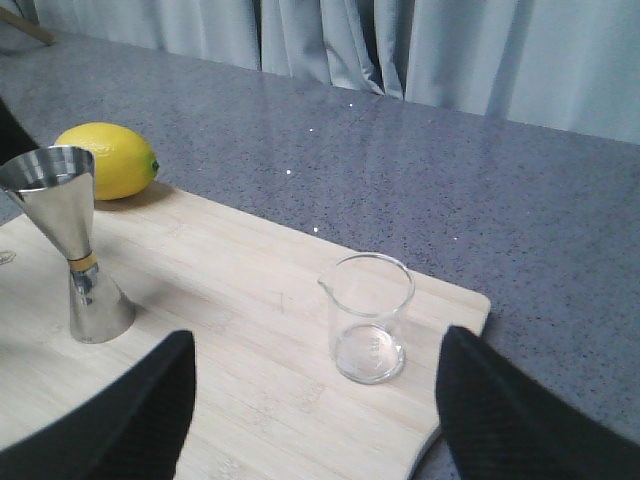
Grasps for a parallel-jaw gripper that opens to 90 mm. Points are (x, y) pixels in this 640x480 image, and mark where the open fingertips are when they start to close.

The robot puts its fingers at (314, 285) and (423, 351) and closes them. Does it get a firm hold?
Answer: Yes

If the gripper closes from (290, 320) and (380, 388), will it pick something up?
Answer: No

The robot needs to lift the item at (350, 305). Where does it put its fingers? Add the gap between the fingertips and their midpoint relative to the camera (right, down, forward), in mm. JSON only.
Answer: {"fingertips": [[299, 310], [429, 322]], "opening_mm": 75, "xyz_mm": [23, 50, 282]}

